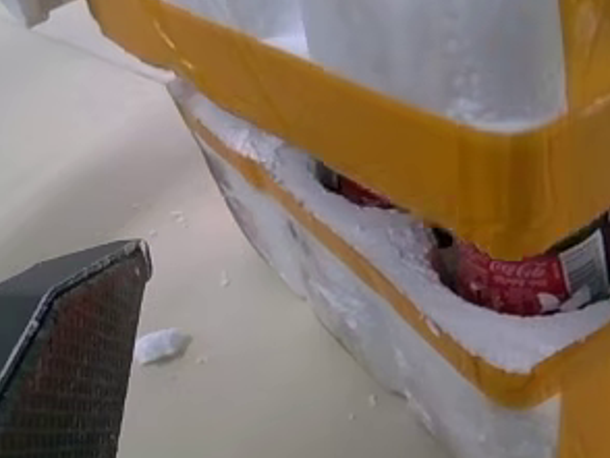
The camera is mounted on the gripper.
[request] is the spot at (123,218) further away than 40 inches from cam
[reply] Nope
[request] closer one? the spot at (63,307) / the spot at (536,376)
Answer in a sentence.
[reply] Of the spot at (536,376) and the spot at (63,307), the one nearer the lens is the spot at (63,307).
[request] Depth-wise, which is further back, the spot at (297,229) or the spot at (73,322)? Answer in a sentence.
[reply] As for the spot at (297,229) and the spot at (73,322), the farther away is the spot at (297,229).
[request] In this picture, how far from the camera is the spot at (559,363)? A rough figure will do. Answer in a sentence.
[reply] From where the picture was taken, the spot at (559,363) is about 9 inches away.
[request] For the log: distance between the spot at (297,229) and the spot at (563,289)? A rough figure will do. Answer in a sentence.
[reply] The spot at (297,229) and the spot at (563,289) sit about 5 inches from each other.
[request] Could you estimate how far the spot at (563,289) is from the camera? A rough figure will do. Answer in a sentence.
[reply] In camera coordinates, the spot at (563,289) has a depth of 10 inches.
